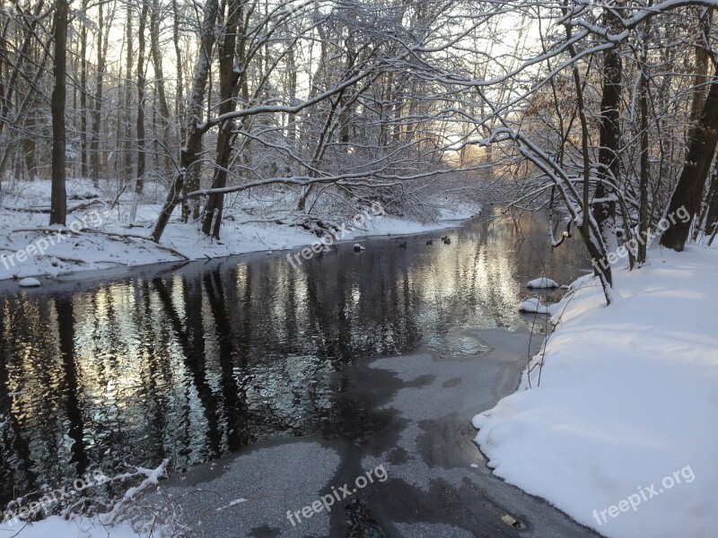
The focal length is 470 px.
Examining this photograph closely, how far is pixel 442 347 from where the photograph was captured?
948cm

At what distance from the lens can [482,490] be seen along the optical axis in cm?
484

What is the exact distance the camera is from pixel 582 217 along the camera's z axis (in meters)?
8.14

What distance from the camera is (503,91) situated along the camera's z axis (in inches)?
310

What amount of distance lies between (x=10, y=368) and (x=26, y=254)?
9.25 meters

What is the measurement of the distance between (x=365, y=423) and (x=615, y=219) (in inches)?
364

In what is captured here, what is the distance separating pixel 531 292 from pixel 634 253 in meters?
5.26

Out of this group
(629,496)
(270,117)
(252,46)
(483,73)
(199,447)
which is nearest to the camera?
(629,496)

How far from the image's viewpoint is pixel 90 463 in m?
5.30

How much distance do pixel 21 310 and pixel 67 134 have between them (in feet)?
61.1

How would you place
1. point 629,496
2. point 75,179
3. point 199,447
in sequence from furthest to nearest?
point 75,179 → point 199,447 → point 629,496

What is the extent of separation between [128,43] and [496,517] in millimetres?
30497

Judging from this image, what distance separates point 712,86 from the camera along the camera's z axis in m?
8.55

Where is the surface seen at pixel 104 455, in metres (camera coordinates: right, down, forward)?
(-2.93, 2.14, 5.46)

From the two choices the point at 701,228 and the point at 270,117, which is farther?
the point at 270,117

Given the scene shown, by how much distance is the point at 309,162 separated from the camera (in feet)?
55.0

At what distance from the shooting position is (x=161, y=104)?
2409 centimetres

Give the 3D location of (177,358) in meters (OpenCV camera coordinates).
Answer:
(-3.34, 1.64, 8.72)

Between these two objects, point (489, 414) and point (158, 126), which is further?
point (158, 126)

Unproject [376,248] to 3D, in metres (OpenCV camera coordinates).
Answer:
(0.91, -1.05, 24.70)

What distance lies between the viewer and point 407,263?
20062 mm

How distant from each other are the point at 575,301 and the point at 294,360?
240 inches

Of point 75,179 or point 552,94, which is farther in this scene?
point 75,179
